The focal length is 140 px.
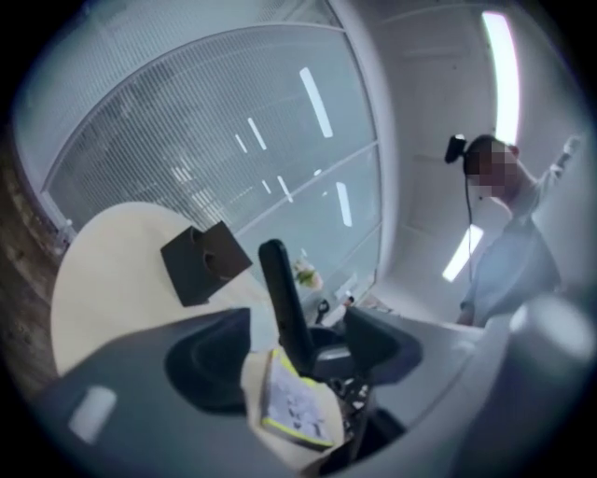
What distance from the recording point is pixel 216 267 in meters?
0.31

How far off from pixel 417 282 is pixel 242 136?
4151 millimetres

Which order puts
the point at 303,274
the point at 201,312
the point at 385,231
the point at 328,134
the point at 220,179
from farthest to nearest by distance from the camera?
the point at 385,231 > the point at 328,134 > the point at 220,179 > the point at 303,274 > the point at 201,312

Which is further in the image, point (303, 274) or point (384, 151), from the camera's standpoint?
point (384, 151)

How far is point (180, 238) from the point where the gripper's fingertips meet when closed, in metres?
0.34

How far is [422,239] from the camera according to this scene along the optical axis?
2.29 meters

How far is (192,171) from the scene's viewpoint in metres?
0.56

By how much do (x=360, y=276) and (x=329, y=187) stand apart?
68.94 inches

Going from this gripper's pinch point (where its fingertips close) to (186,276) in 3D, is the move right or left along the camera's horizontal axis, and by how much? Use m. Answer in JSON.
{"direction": "left", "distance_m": 0.246}

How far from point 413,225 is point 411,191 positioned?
0.69 meters

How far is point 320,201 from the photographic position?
1.06m

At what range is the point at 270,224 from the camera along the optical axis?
914 mm

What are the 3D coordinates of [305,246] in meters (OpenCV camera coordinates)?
(0.045, 0.057, 1.176)

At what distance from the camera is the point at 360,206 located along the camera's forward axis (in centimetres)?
139.0

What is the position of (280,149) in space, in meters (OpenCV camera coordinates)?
(-0.117, -0.529, 0.745)

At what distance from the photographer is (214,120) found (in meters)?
0.51

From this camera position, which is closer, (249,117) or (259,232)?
(249,117)

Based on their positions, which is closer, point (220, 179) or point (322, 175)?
point (220, 179)

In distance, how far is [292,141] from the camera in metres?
0.76

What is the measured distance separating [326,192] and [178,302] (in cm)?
106.9

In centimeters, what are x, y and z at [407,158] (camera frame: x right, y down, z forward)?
(151.5, -114.9, 154.5)

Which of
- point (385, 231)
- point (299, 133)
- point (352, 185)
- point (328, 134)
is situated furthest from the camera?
point (385, 231)

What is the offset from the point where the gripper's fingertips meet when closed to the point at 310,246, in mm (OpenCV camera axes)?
(79, 14, 1105)

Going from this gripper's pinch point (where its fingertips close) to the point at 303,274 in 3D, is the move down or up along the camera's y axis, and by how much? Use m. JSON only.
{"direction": "down", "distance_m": 0.079}

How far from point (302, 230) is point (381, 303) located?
9.726 feet

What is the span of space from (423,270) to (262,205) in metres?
3.68

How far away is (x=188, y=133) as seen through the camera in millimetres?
474
